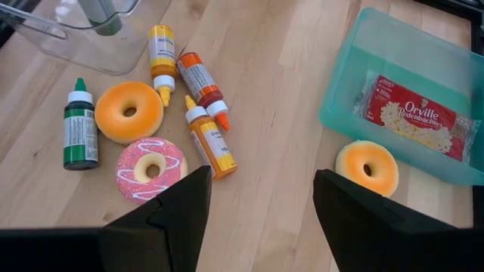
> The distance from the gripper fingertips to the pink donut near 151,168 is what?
9.0 inches
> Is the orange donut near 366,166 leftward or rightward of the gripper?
right
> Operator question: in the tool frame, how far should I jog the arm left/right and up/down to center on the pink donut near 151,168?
left by 4.8 inches / down by 3.5 inches
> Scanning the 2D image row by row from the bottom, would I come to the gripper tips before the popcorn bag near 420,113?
yes
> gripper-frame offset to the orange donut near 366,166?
right by 6.3 inches / down by 4.1 inches / forward by 8.0 inches
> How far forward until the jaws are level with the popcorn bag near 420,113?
10.6 inches
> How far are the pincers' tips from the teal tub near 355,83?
13.7 inches
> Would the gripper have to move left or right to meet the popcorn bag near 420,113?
right
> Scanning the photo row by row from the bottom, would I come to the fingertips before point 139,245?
no
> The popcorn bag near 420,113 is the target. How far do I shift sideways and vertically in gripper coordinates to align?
right by 10.5 inches / down by 1.8 inches
